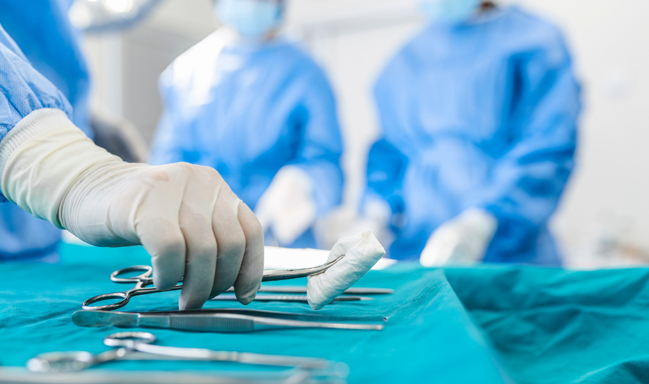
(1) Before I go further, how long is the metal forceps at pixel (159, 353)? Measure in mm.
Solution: around 140 mm
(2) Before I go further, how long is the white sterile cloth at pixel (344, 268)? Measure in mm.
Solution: around 56 mm
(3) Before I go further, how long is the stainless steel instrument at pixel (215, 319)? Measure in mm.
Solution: around 174 mm
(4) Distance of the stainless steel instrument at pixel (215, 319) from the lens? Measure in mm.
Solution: 325 mm.
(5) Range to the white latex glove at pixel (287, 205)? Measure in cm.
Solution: It's roughly 113.2 cm from the lens.
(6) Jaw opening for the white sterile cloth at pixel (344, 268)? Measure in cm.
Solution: About 2.4 cm, judging by the image.
